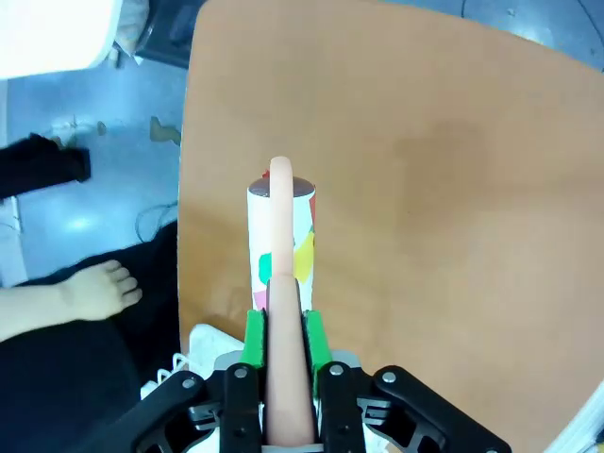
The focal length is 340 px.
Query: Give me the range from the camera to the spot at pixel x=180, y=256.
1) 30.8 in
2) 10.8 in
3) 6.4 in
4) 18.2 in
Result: 4)
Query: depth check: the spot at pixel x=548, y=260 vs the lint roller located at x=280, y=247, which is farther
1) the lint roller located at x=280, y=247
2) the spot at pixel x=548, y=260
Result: 2)
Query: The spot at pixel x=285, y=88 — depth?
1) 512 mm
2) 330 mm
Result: 2)
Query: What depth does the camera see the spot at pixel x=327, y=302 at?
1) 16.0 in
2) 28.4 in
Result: 1)
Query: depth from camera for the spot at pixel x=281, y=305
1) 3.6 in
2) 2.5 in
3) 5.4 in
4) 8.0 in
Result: 3)
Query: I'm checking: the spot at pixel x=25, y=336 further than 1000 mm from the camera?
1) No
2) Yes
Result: 1)
